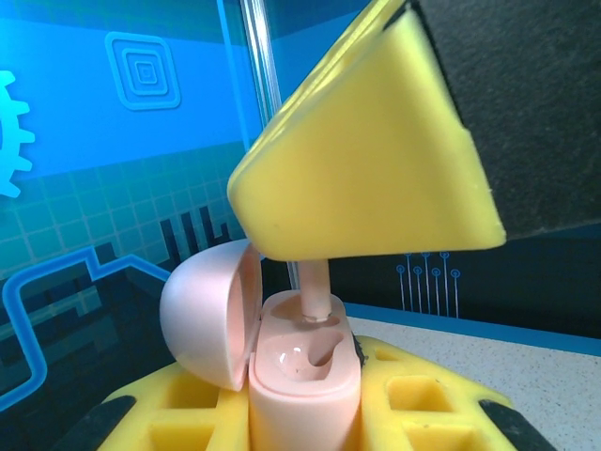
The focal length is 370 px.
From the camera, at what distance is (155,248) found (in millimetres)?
604

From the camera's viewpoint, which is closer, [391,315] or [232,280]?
[232,280]

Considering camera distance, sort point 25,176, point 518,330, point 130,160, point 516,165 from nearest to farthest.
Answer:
point 516,165 < point 25,176 < point 130,160 < point 518,330

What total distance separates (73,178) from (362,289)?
23.93 inches

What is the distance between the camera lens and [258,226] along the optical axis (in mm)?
63

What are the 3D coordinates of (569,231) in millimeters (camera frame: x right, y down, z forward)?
(432, 11, 580)

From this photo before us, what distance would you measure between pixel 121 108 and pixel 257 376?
59.7 centimetres

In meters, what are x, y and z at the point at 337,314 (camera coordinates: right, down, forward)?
(0.008, 0.020, 0.082)

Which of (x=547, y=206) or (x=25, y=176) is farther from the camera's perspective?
(x=25, y=176)

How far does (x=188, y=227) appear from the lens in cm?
65.8

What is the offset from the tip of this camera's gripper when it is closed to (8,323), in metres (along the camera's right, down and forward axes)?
(-0.358, 0.086, 0.349)

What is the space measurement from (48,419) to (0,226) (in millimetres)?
258

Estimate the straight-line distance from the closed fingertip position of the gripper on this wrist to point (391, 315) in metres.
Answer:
0.728

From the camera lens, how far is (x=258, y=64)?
77.1 cm

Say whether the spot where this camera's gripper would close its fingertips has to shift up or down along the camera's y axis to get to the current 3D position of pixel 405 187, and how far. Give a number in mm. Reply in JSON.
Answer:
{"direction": "up", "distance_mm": 39}

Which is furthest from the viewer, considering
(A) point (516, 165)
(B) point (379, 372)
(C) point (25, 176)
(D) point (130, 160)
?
(D) point (130, 160)

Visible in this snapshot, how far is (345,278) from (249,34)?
0.573 m

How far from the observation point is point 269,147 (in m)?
0.056

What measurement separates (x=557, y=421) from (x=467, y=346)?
0.179 meters

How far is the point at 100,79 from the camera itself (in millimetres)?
531

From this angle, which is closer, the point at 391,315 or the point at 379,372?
the point at 379,372

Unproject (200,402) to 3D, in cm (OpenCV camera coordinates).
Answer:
(-1.8, 3.2, 6.5)

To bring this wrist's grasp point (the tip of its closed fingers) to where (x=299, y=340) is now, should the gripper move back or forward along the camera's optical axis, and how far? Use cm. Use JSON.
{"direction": "back", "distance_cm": 1.9}

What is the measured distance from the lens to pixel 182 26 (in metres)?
0.642

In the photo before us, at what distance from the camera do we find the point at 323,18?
0.694 meters

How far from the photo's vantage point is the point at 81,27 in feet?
1.668

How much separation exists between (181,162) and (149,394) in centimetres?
62.8
